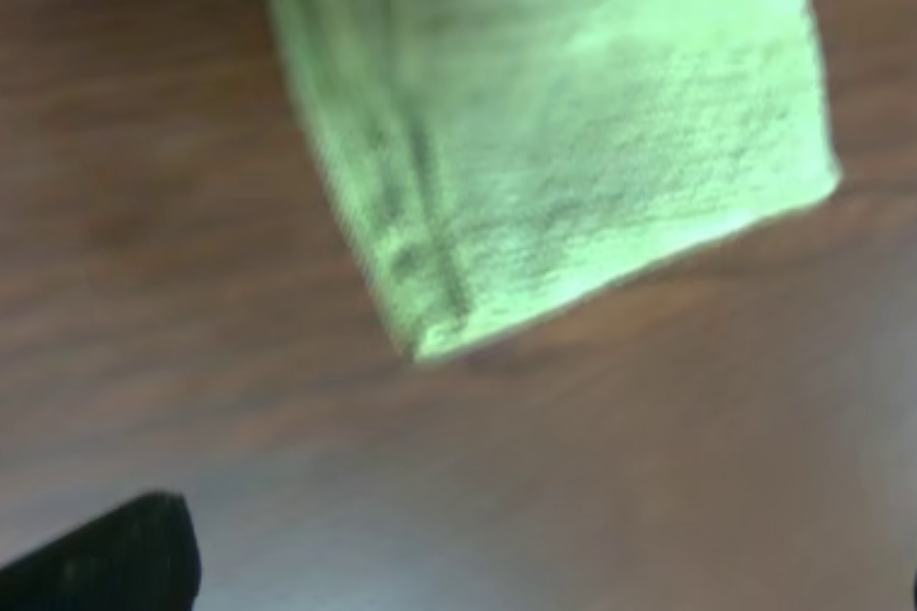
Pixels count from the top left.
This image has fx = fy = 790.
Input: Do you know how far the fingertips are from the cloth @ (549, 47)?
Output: 5.3 inches.
